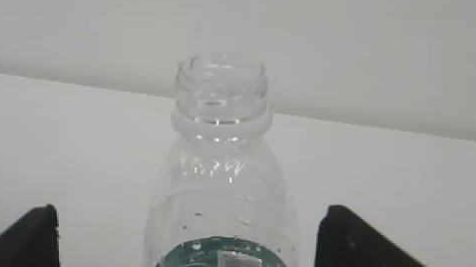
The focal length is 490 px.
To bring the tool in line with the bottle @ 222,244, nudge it right.
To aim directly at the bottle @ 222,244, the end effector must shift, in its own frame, down.
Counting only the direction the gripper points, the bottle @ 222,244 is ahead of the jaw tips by 6.6 centimeters.
